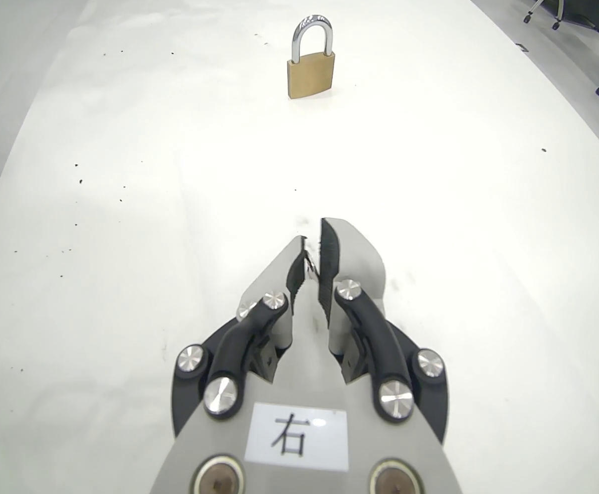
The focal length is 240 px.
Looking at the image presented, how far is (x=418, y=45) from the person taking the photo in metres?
0.252

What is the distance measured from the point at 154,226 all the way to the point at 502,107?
1.086 feet

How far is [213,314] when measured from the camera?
0.145 metres

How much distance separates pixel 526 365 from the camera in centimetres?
12.8

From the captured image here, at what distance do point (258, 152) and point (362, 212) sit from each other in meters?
0.098

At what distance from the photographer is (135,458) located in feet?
0.388

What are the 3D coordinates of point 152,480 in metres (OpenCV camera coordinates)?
(-0.077, 0.122, 0.114)

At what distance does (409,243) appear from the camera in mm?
157

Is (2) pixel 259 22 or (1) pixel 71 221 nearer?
(1) pixel 71 221

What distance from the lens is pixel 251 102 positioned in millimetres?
214

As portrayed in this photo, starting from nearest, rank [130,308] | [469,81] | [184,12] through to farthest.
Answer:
[130,308], [469,81], [184,12]

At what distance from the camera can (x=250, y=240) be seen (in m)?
0.162

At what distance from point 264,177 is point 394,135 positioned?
0.116 m

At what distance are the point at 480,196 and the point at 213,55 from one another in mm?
299

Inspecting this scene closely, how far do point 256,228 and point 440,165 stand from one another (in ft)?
0.496

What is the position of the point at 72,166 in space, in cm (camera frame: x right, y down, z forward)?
(-20.1, -7.1, 19.2)

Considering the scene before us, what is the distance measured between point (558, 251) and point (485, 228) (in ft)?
0.179

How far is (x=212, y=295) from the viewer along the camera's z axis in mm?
149

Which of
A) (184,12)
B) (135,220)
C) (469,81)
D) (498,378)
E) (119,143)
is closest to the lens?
(498,378)

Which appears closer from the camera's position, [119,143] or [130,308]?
[130,308]

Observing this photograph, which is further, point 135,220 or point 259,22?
point 259,22

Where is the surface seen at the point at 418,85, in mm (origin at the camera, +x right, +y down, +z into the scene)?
(119, -160, 222)

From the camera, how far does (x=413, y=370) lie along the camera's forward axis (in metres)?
0.067
